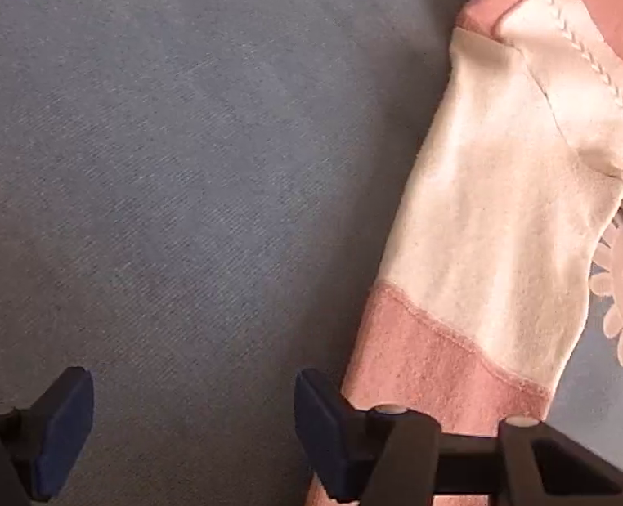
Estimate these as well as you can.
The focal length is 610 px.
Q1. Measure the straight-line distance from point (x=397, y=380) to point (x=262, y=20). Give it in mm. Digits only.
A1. 177

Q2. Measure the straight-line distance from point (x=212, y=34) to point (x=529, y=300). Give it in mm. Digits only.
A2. 202

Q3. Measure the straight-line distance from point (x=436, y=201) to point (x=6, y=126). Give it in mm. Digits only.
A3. 193

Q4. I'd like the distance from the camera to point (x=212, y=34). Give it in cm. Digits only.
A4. 26.3

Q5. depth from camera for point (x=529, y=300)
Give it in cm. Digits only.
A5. 30.0

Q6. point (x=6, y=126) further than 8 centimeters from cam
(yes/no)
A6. Yes

